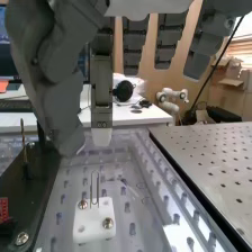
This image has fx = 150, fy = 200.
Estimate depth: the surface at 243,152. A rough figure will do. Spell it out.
thirty centimetres
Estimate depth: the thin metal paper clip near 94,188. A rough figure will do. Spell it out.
twenty centimetres
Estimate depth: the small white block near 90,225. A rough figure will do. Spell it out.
fourteen centimetres
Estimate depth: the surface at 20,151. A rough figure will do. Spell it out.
twenty-eight centimetres
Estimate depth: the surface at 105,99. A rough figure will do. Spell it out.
twelve centimetres
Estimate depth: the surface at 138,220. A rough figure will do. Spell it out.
sixteen centimetres
